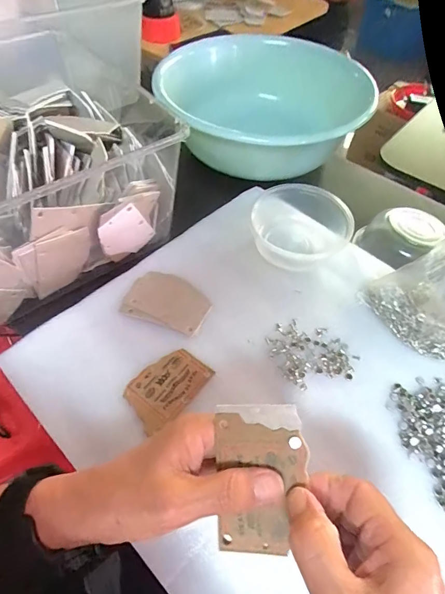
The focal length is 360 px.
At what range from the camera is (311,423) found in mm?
313

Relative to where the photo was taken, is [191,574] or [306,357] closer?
[191,574]

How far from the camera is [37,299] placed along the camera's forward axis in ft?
1.286

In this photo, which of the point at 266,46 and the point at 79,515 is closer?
the point at 79,515

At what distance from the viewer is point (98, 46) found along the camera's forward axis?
1.723 feet

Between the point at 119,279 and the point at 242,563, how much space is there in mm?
282

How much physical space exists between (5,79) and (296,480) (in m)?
0.641

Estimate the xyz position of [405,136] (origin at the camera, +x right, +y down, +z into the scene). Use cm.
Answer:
(34.9, -30.5, 69.6)

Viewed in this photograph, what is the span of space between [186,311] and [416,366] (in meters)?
0.229

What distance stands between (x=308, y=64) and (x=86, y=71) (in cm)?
33.8

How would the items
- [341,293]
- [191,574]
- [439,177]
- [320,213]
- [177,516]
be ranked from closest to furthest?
[177,516]
[191,574]
[341,293]
[320,213]
[439,177]

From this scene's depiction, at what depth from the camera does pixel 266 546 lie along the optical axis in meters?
0.215

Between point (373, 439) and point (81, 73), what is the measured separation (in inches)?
24.77

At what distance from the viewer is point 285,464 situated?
221 mm

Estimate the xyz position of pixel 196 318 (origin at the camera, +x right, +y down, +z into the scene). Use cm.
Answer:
(-2.6, 2.1, 36.7)

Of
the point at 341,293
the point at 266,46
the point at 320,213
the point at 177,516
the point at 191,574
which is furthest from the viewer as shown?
the point at 266,46

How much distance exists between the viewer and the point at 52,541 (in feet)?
0.714

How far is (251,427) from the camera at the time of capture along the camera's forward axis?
0.751 ft

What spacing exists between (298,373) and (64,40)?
1.724ft

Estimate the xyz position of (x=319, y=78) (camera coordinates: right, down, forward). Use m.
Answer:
(0.144, -0.322, 0.539)

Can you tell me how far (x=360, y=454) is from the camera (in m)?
0.301

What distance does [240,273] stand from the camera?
40.3cm

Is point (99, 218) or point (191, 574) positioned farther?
point (99, 218)
